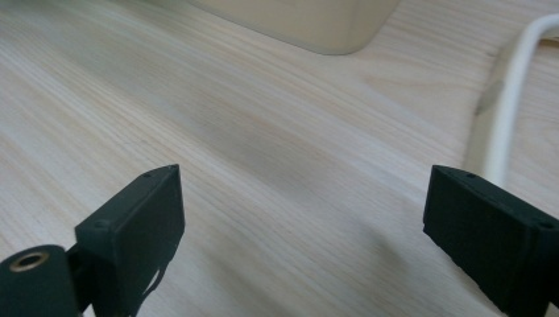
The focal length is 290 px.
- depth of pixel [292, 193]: 12.5 centimeters.
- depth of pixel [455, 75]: 15.7 centimeters.
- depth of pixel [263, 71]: 16.2 centimeters.
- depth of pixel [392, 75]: 15.8 centimeters.
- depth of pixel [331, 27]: 15.2 centimeters.
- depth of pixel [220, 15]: 18.7 centimeters.
